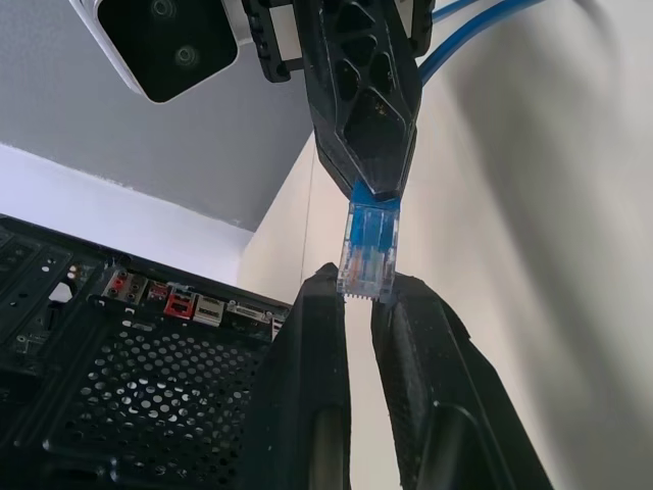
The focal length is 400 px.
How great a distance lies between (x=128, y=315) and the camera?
10.45 inches

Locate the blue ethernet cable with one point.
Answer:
(367,249)

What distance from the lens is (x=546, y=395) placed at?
0.149 m

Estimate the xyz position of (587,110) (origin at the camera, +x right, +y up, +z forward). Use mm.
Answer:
(114, 60, 174)

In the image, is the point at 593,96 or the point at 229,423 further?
the point at 229,423

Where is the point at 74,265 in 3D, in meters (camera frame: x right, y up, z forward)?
(-0.173, -0.013, 0.274)

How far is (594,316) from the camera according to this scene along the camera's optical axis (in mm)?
143

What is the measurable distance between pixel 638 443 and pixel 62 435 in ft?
0.778

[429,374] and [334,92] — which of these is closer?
[429,374]

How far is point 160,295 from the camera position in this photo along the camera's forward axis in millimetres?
294

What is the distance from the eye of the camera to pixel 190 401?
240mm

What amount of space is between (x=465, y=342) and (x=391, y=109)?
56mm

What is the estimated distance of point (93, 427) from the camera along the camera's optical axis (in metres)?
0.204

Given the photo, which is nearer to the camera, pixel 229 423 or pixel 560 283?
pixel 560 283

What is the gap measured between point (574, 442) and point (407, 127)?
12.1 centimetres

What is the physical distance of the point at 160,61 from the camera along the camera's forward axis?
0.133 m

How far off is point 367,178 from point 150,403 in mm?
205

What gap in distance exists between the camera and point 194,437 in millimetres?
223
